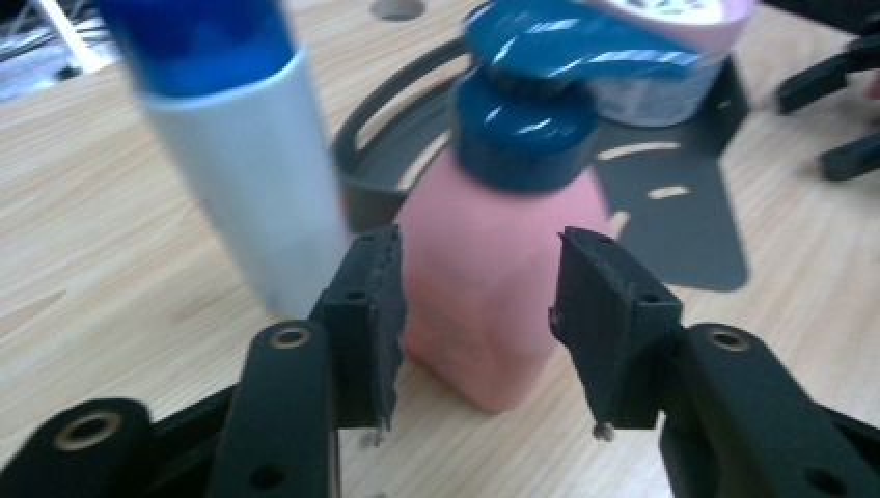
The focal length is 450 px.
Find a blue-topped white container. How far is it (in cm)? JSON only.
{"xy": [218, 67], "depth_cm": 7.8}
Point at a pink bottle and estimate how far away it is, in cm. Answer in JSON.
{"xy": [505, 189], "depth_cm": 11.6}
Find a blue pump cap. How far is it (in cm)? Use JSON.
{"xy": [202, 46], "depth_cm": 7.5}
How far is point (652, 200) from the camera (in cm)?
26.2
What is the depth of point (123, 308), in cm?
22.0
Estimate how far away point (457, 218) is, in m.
0.124
